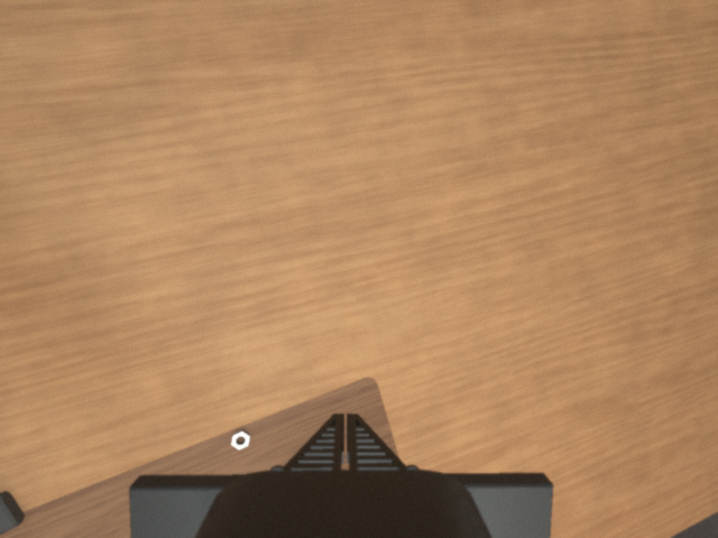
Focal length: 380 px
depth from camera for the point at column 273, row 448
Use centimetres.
About 40.6 centimetres.
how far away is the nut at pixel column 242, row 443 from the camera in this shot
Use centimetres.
It's 39.3 centimetres away.
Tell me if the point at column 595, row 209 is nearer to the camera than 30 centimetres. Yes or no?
no
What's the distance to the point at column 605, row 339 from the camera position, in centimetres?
Maybe 50.9 centimetres.
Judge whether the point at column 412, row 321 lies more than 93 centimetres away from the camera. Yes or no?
no
